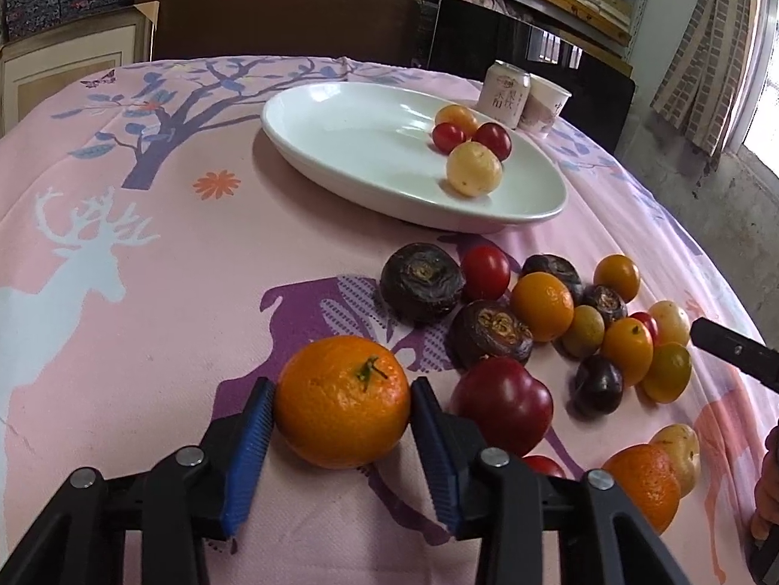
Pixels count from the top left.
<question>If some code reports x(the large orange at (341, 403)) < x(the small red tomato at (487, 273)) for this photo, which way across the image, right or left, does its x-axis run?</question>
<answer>right</answer>
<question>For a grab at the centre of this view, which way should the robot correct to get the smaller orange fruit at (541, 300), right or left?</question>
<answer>right</answer>
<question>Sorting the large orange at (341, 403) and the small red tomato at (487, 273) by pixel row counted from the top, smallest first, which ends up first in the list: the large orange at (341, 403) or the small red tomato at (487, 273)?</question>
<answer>the small red tomato</answer>
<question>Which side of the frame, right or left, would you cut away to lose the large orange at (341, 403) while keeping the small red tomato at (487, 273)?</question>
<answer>left</answer>
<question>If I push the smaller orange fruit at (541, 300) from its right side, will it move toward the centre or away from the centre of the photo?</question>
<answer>toward the centre</answer>
